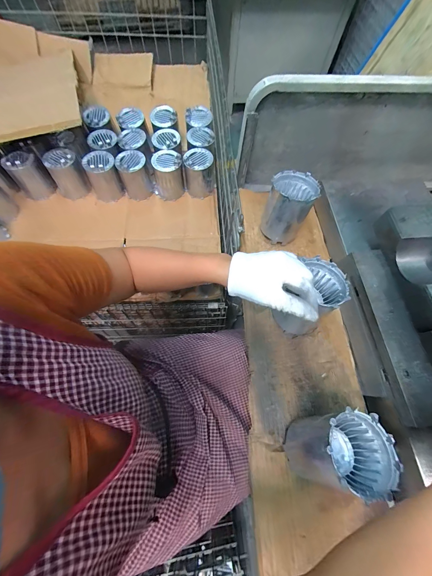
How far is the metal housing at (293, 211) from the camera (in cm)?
51.0
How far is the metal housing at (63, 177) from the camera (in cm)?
72.4
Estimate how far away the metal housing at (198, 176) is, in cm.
74.3
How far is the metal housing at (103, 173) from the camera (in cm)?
73.1
